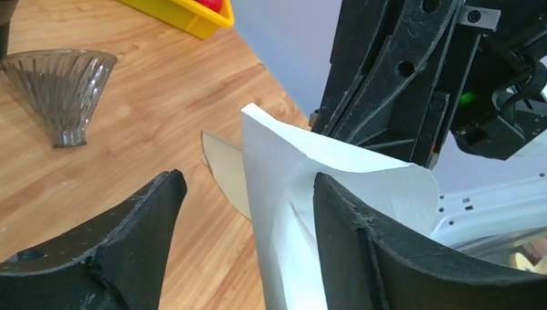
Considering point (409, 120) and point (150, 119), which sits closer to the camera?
point (409, 120)

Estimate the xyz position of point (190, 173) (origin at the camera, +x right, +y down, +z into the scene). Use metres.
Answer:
(-0.105, 0.023, 0.492)

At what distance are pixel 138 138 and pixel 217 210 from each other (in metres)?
0.132

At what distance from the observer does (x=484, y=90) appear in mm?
289

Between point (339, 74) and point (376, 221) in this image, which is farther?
point (339, 74)

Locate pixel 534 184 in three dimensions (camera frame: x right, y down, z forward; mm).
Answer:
(293, 32, 464)

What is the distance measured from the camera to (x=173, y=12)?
58.2 cm

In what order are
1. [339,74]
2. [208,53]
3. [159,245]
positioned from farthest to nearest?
1. [208,53]
2. [339,74]
3. [159,245]

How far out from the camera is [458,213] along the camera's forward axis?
47.9 centimetres

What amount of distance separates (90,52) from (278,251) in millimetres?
284

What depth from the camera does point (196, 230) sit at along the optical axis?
0.458 meters

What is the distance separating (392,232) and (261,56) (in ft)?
2.508

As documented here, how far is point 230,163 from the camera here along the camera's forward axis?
1.816ft

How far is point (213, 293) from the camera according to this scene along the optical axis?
432 millimetres

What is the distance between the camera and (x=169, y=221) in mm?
133

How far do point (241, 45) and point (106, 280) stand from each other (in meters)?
0.704

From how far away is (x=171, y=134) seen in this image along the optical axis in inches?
19.69

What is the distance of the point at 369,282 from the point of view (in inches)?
3.32

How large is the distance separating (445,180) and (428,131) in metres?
0.641

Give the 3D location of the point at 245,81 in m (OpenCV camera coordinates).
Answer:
(-0.050, -0.128, 0.685)

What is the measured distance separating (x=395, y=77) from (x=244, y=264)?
35.1 centimetres

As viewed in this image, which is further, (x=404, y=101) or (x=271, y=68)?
(x=271, y=68)

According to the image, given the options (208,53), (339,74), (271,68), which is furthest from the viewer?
(271,68)
